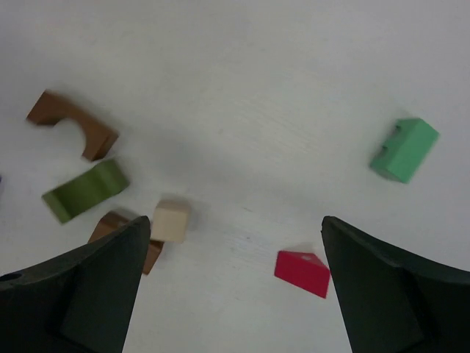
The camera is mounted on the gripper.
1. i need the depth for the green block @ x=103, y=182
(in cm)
That's 25.3 centimetres.
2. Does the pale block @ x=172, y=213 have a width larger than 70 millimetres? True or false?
False
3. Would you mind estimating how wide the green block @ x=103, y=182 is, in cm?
Probably around 2.9 centimetres.
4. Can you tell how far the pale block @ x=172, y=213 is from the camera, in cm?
Around 25.2 centimetres.
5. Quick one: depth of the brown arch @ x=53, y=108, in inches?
Estimated at 8.8 inches.
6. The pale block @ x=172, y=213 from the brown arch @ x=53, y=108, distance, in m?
Close to 0.125 metres.
